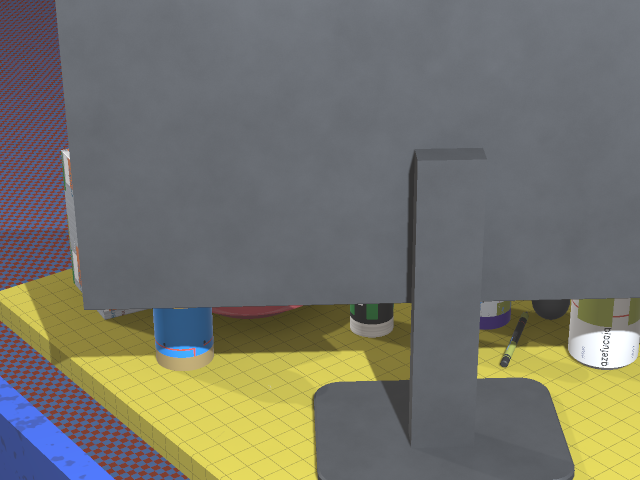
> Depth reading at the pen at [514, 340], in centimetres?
138.3
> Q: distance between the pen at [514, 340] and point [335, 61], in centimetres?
42.4
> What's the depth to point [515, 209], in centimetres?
114.4
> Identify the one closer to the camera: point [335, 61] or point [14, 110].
point [335, 61]
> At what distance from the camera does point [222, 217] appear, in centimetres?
113.9
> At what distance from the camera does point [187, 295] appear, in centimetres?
116.9
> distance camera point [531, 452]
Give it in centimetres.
120.2
